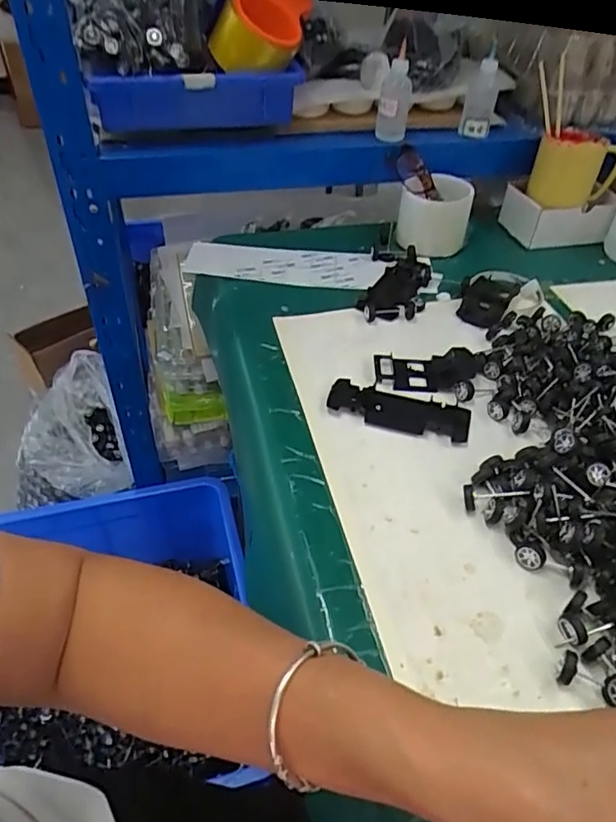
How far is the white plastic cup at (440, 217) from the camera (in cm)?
71.7
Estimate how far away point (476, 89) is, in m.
0.701
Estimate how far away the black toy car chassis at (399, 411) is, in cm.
51.4
